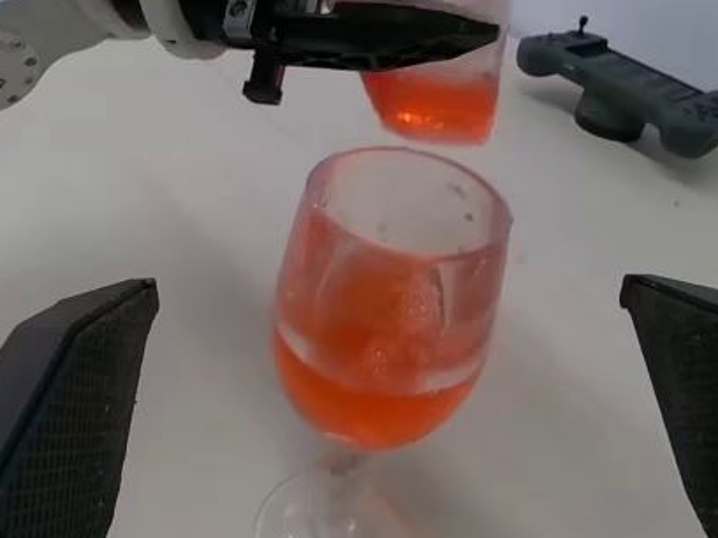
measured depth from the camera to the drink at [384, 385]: 20.4 cm
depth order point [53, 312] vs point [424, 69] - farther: point [424, 69]
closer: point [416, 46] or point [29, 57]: point [416, 46]
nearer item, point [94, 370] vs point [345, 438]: point [94, 370]
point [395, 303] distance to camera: 19.3 cm
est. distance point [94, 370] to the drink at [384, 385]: 13.4 cm
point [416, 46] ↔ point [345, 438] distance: 13.1 cm
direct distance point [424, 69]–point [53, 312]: 19.3 cm
